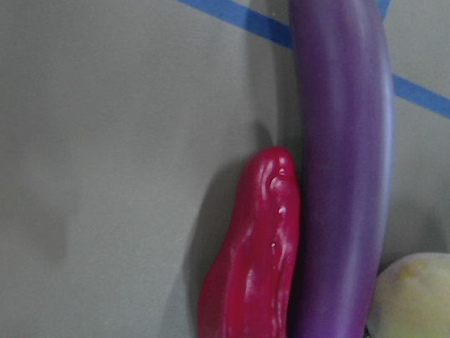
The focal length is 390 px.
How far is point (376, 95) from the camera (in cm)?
16.4
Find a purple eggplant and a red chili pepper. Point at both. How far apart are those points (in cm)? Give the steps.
Purple eggplant: at (341, 57), depth ≈ 16.2 cm
Red chili pepper: at (246, 287), depth ≈ 17.0 cm
Gap in the image plane ≈ 10.5 cm
Depth gap = 17.0 - 16.2 = 0.8 cm
Total distance = sqrt(gap in the image plane^2 + depth gap^2) = sqrt(10.5^2 + 0.8^2) = 10.5 cm
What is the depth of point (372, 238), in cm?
17.3
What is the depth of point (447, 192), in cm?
22.5
